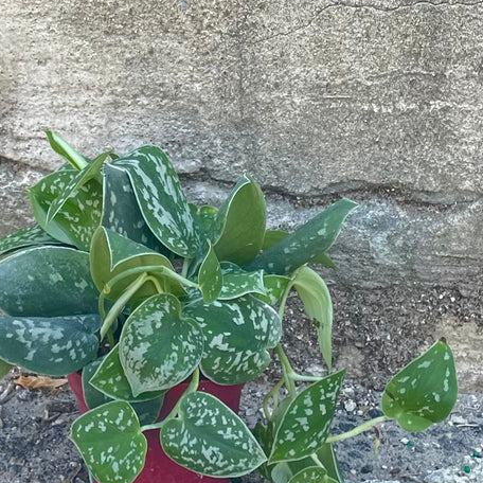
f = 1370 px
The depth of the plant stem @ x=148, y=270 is 29.8 in.
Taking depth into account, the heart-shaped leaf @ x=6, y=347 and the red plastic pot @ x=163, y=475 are 5.2 in apart.
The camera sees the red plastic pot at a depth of 31.6 in.
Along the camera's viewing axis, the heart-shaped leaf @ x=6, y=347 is 29.5 in out.
